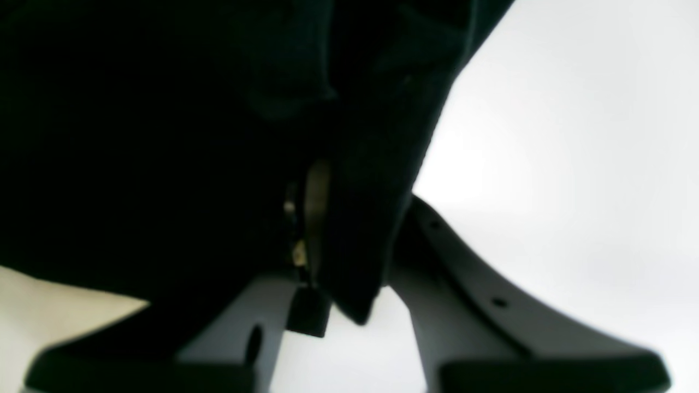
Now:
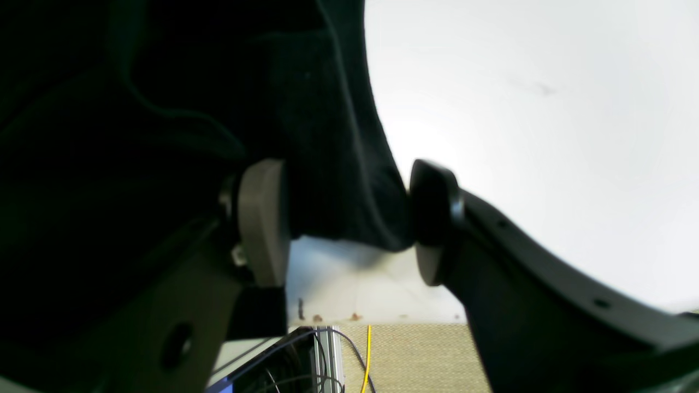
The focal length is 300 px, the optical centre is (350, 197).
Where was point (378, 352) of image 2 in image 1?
out of view
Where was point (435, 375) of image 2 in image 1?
out of view
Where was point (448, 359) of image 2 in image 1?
out of view
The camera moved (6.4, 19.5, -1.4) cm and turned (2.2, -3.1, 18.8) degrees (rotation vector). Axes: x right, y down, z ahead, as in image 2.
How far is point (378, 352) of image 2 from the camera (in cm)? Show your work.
Match in image 1: out of view, so can't triangulate
Depth by eye: about 83.0 cm
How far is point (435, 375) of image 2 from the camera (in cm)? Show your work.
Match in image 1: out of view, so can't triangulate
Depth by eye: about 80.2 cm
